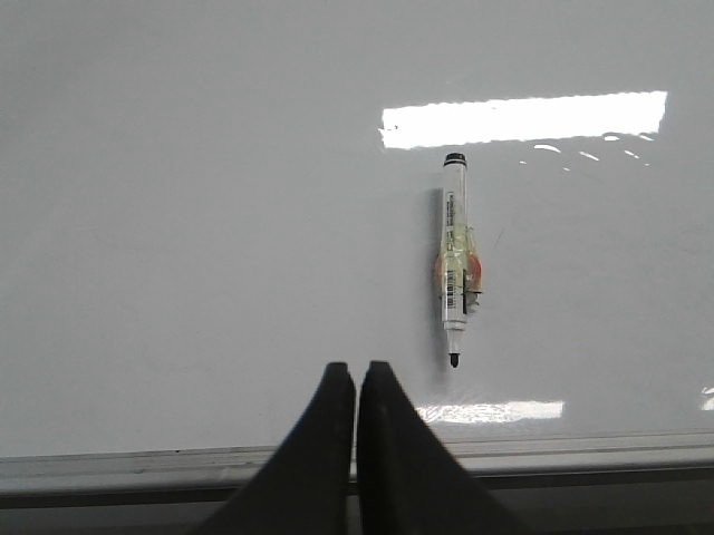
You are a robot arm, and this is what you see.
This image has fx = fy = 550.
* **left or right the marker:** right
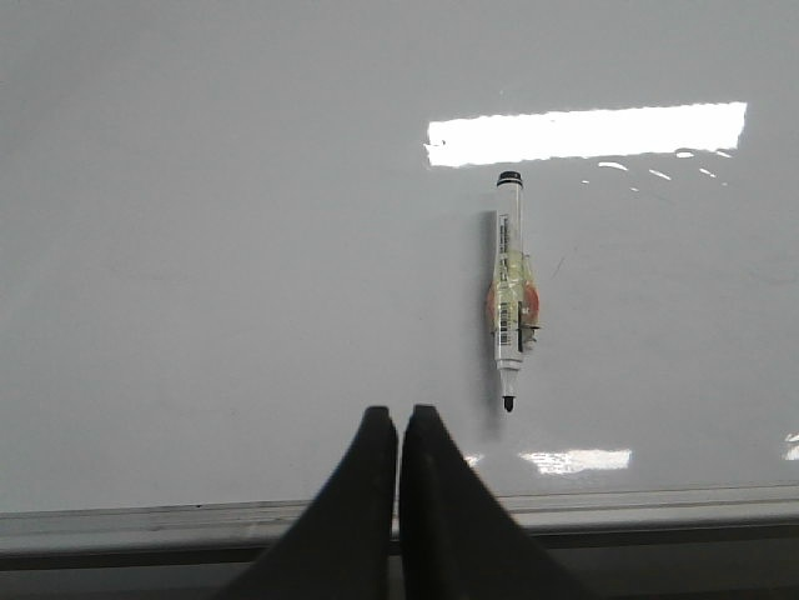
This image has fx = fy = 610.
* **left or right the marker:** right
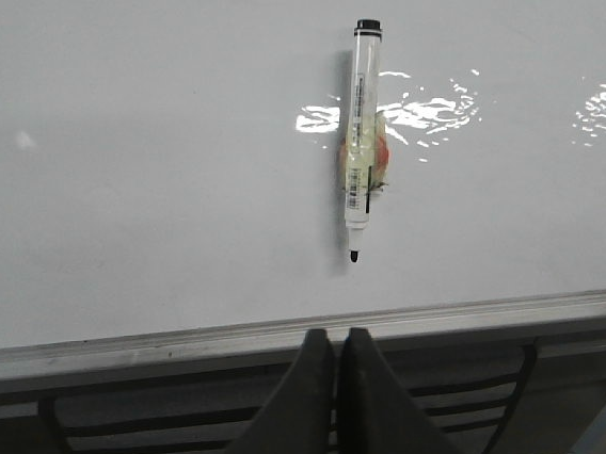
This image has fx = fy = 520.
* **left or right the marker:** right
